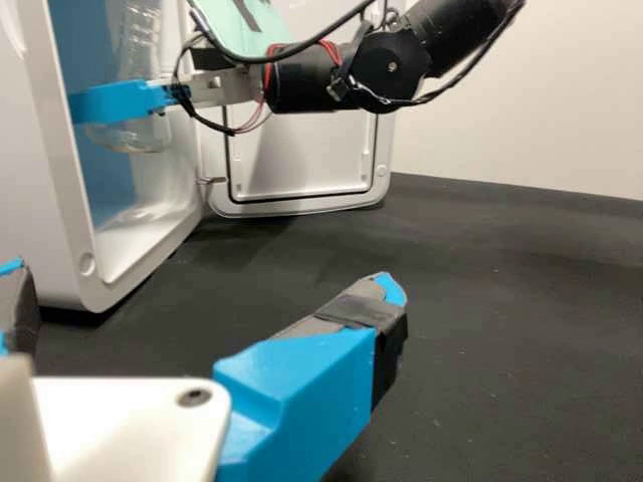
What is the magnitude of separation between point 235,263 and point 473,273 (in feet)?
0.887

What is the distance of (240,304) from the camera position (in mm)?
437

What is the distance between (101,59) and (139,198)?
0.170m

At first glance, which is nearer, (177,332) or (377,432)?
(377,432)

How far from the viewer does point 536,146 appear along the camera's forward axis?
0.781 m

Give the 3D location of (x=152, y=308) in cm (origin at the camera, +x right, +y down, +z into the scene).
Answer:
(-15.8, 6.3, 42.7)

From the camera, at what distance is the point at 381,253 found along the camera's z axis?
0.550 m

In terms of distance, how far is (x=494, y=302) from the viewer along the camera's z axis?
453mm

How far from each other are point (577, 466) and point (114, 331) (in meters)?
0.360

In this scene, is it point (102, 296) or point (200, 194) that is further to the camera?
point (200, 194)

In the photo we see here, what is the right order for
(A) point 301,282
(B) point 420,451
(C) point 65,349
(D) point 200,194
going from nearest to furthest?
(B) point 420,451 < (C) point 65,349 < (A) point 301,282 < (D) point 200,194

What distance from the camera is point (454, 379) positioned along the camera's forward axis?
1.145 ft

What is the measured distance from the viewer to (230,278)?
48.4 centimetres

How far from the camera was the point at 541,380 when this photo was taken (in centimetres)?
35.3

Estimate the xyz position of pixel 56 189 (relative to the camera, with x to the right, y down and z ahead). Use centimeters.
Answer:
(-19.4, -4.0, 33.7)

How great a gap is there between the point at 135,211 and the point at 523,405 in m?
0.484

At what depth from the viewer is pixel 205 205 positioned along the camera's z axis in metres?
0.620

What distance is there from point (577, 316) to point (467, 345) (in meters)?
0.130

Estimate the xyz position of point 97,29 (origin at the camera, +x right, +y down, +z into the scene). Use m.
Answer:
(-0.242, -0.234, 0.499)

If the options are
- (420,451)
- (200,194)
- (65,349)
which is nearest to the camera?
(420,451)

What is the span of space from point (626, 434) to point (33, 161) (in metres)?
0.454

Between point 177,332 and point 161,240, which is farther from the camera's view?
point 161,240

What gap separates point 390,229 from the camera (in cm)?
61.9
